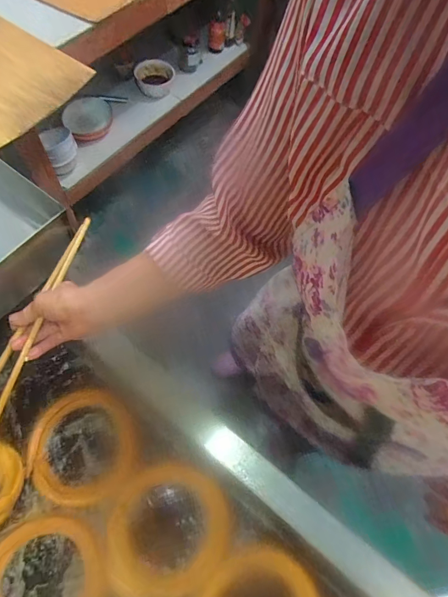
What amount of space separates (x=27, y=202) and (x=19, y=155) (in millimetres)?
565

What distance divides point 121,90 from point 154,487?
136.2cm

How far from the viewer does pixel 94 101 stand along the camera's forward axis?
1287mm

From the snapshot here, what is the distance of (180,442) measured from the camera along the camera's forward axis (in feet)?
1.841

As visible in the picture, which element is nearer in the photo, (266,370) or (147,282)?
(147,282)

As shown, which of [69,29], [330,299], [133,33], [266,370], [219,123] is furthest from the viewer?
[219,123]

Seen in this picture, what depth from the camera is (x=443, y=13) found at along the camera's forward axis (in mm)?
170

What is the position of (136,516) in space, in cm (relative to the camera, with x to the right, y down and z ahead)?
(-11.9, 29.1, 51.5)

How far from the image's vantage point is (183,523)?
1.713 ft

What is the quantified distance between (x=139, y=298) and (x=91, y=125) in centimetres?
111.2

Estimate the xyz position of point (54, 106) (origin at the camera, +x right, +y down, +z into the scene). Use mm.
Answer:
(-370, -419, 771)

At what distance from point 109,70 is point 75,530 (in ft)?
4.401

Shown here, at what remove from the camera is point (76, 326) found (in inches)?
16.96

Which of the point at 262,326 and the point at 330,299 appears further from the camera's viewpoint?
the point at 262,326

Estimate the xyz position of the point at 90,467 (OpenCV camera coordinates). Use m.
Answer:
(-0.188, 0.236, 0.533)

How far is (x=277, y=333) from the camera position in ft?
1.794

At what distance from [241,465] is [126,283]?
27.3 cm

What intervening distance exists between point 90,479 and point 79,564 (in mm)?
96

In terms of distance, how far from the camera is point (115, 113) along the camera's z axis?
4.367 ft

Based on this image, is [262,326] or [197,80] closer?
[262,326]

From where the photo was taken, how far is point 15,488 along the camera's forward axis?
0.480 metres

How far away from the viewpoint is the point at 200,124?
1.602 metres

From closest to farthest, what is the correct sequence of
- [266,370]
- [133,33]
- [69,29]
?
1. [266,370]
2. [133,33]
3. [69,29]
